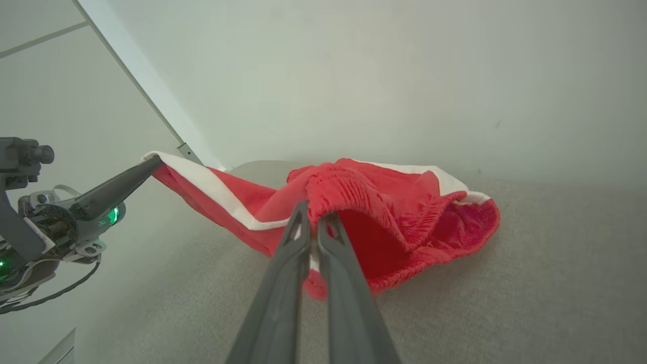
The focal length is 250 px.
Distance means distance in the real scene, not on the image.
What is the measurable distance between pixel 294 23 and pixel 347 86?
6.11 inches

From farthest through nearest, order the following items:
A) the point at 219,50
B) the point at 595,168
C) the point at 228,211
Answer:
the point at 219,50 > the point at 595,168 > the point at 228,211

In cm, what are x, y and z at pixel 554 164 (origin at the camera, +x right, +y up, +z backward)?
(33.3, 5.1, -34.5)

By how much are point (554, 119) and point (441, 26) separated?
0.195 metres

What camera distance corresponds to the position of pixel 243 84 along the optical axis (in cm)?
67.3

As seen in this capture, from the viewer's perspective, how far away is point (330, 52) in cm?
45.9

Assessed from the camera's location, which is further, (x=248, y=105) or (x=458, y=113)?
(x=248, y=105)

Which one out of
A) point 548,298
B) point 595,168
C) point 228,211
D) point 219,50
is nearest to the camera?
point 548,298

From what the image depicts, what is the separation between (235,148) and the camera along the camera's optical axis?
3.058 feet

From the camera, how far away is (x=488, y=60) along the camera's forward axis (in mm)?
323

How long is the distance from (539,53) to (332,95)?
0.338 metres

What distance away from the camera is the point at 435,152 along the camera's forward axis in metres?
0.451

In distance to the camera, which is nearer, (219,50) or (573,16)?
(573,16)

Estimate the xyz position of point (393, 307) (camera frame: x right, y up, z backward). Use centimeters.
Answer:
(5.8, -9.0, -20.5)

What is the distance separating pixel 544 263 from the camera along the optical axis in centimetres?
18.4

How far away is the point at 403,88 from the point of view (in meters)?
0.417

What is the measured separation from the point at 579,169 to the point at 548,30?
190 millimetres

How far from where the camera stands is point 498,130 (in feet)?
1.199

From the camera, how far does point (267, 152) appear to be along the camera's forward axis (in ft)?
2.686

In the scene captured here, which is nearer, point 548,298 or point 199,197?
point 548,298

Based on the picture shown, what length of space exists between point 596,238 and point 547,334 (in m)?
0.096

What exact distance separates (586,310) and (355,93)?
1.462ft

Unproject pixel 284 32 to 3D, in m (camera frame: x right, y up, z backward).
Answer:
(-0.079, 0.337, -0.493)
